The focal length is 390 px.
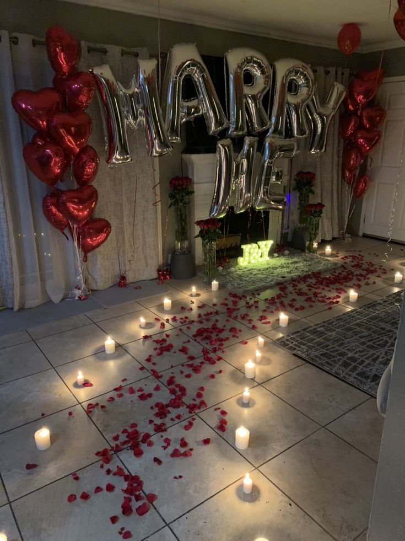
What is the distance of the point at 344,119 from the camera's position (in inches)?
181

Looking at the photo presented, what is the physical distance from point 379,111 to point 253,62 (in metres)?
2.12

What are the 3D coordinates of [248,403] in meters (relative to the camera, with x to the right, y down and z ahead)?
(0.25, 0.72, 2.13)

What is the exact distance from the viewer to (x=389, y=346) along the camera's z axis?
2.65 metres

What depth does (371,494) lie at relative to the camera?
1.60 m

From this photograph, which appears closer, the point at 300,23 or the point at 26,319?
the point at 26,319

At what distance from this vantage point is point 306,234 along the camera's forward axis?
4.81 m

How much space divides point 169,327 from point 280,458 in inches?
55.7

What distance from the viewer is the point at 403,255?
15.4 ft

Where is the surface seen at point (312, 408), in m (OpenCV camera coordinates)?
(0.58, 0.73, 2.10)

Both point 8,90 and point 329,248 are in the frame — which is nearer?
point 8,90

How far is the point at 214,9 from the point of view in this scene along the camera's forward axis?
132 inches

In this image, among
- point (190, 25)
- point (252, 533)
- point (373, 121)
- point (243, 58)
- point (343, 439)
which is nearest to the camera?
point (252, 533)

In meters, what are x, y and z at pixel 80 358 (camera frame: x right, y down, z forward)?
(-0.80, 0.58, 2.57)

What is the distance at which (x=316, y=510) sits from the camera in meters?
1.53

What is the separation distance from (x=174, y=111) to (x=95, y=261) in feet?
4.81

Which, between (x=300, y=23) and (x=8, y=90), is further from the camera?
(x=300, y=23)

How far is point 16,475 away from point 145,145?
2782 millimetres

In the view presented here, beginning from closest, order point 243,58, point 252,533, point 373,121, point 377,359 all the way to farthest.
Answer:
point 252,533
point 377,359
point 243,58
point 373,121

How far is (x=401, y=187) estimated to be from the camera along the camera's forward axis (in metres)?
4.99

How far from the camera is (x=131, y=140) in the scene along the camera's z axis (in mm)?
3494

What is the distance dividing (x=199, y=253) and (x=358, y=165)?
228cm

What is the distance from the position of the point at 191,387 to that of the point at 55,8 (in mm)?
2915
